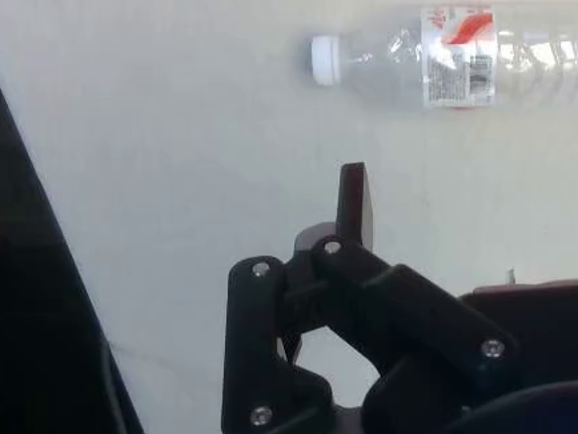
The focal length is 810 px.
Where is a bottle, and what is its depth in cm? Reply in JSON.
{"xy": [454, 56], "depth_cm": 51.4}
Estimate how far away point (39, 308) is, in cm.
147.1
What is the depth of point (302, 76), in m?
0.587
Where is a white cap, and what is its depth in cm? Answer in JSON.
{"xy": [324, 45], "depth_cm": 53.4}
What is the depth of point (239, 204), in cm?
65.8
